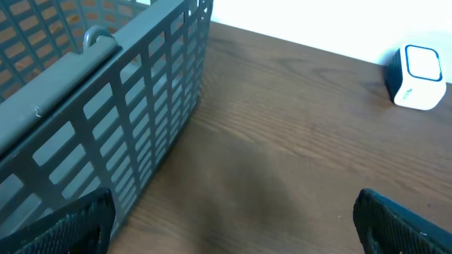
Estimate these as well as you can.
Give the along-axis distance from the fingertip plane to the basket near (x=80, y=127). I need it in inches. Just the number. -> 2.4
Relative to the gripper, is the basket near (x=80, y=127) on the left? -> yes
